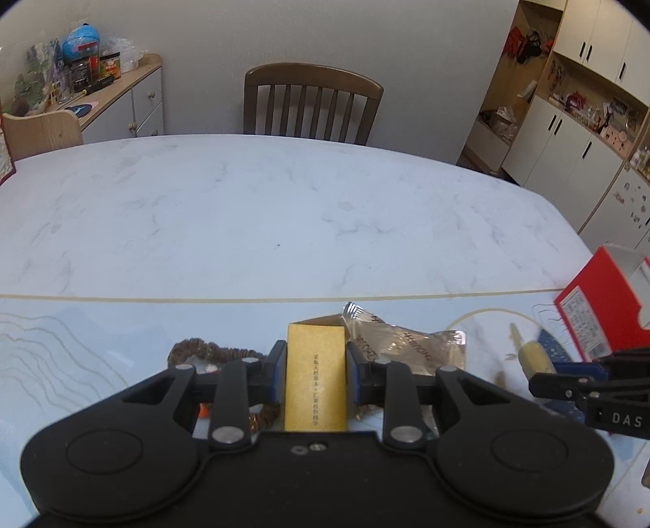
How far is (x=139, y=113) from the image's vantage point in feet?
2.136

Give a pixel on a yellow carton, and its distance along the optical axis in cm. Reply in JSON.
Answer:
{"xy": [316, 378], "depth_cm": 13.8}

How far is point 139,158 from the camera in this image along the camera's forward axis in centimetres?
35.3

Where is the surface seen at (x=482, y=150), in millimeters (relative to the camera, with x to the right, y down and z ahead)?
(1588, -1239, 2468)

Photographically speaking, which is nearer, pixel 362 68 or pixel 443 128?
pixel 362 68

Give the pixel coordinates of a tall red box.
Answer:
(602,305)

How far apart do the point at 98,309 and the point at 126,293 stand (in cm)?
3.0

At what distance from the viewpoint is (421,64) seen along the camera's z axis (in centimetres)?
89.9

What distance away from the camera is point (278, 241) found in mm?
290

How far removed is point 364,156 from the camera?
447mm

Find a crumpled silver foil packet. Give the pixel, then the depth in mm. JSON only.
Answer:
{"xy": [406, 345], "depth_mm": 197}

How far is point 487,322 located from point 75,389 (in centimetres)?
36.9

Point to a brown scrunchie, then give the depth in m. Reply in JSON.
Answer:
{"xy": [211, 351], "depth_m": 0.187}

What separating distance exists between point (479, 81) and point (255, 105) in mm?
934

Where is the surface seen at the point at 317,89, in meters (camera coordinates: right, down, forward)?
(-0.008, -0.631, 0.880)

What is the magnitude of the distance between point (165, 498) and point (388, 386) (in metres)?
0.069

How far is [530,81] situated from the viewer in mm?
1790

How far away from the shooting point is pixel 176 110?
89.1 cm

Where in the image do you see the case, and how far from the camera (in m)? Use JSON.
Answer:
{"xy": [536, 360], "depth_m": 0.179}

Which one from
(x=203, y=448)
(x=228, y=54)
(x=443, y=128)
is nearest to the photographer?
(x=203, y=448)

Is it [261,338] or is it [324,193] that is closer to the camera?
[261,338]

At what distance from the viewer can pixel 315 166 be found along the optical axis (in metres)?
0.397
